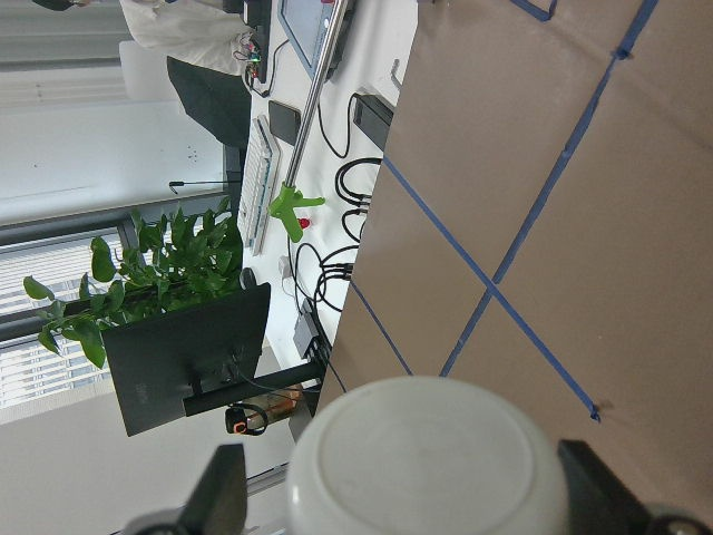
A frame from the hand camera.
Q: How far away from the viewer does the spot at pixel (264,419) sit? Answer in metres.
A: 1.335 metres.
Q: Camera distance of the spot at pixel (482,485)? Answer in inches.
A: 4.0 inches.
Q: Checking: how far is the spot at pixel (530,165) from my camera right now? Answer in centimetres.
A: 46.6 centimetres.
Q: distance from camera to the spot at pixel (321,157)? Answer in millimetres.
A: 1006 millimetres.
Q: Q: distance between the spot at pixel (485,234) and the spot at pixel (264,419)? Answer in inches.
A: 38.5 inches.
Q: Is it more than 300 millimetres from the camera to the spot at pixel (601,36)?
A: Yes.
